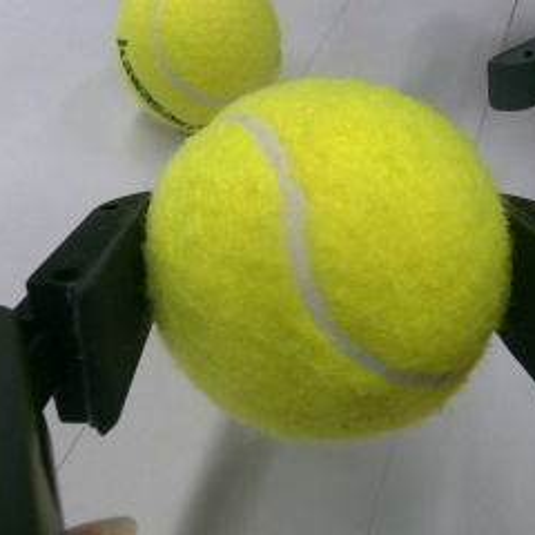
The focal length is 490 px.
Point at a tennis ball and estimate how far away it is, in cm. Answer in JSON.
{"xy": [328, 248], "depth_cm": 5.9}
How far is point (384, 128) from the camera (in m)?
0.064
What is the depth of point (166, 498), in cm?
14.1
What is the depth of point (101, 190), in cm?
19.6
